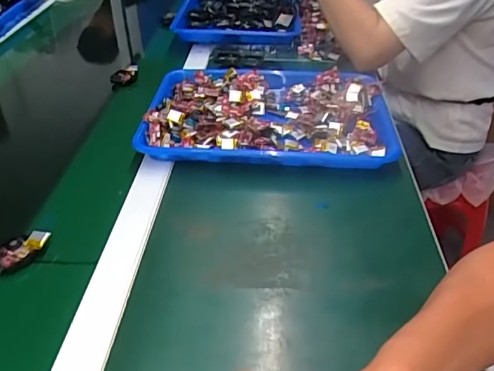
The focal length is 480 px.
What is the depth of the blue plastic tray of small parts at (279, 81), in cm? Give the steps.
Edges: (134, 133), (401, 145)
Actual size ≈ 38.6 cm
Size in the image = √((401 − 134)² + (145 − 133)²) = 267 px
Distance from the camera = focal length × actual size ÷ size in the image = 480 × 38.6 ÷ 267 = 69.4 cm
